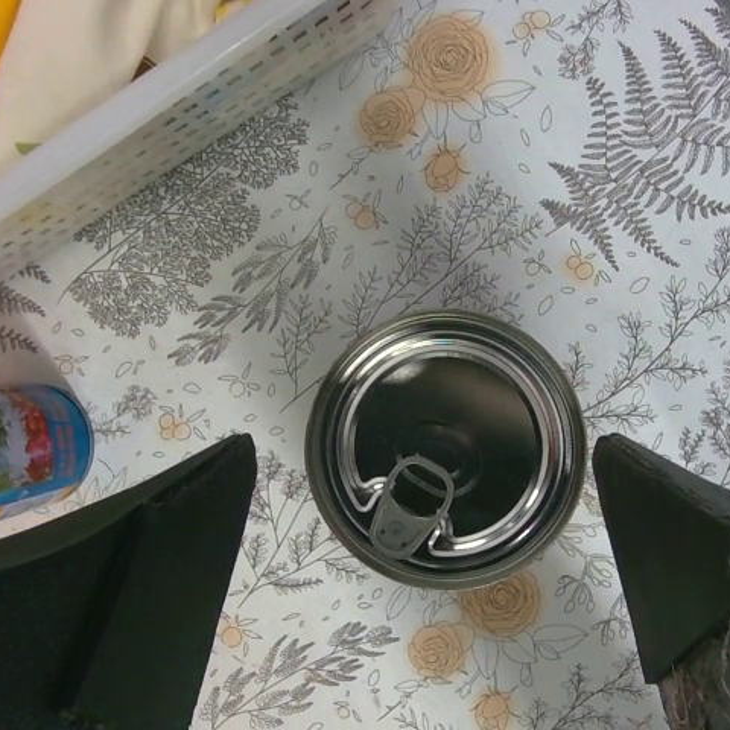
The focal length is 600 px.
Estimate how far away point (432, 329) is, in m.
0.18
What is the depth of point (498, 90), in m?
0.29
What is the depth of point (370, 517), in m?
0.18
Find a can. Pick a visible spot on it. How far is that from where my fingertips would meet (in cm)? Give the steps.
Where the fingertips would meet: pixel (425, 446), depth ≈ 14.9 cm
Can: pixel (444, 440), depth ≈ 18.2 cm
Forward = object depth − fingertip depth = 18.2 − 14.9 = 3.3 cm
Right of the fingertips ≈ 0.6 cm
Down from the fingertips ≈ 0.2 cm
Total distance = √(forward² + right² + down²) = √(3.3² + 0.6² + 0.2²) = 3.4 cm
